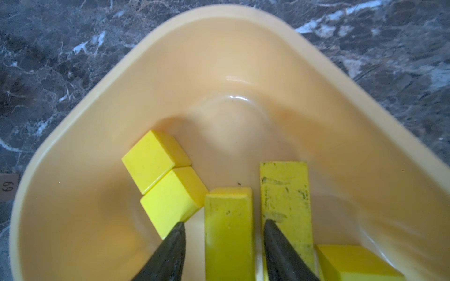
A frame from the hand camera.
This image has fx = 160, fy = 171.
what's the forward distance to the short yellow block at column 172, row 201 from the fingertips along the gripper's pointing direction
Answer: 0.9 centimetres
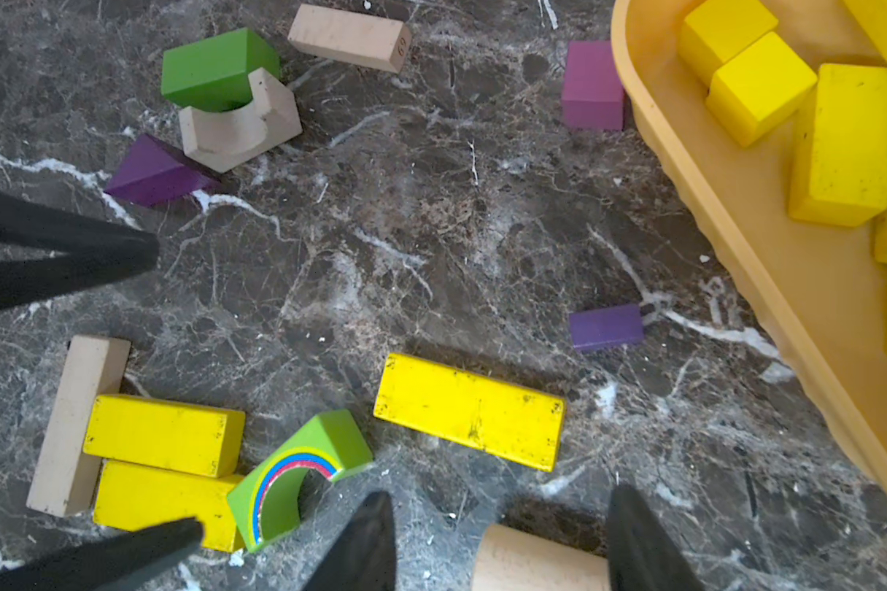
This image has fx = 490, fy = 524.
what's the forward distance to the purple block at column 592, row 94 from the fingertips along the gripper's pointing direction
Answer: 17.5 centimetres
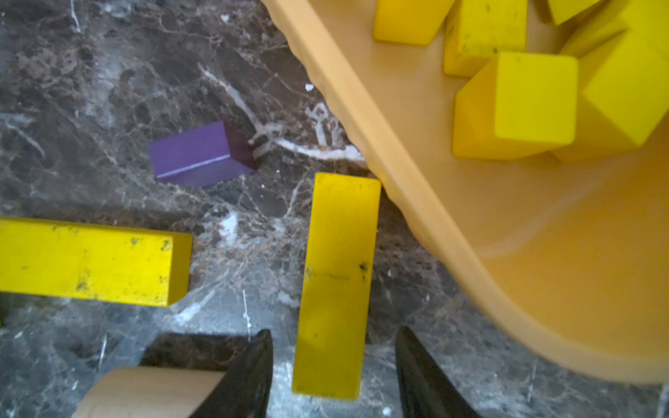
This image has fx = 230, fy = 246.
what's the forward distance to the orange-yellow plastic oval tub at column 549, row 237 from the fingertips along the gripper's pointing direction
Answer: 2.9 centimetres
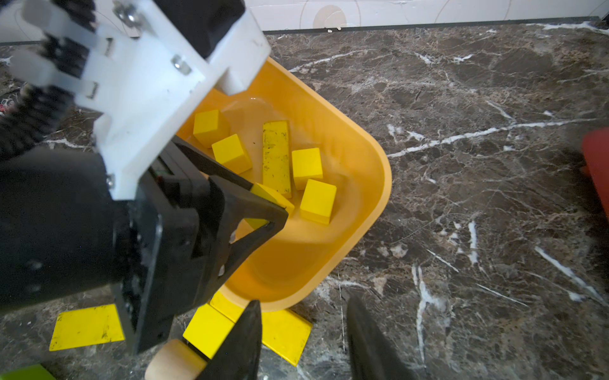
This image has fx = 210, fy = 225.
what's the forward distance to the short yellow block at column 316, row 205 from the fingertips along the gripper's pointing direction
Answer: 10.9 centimetres
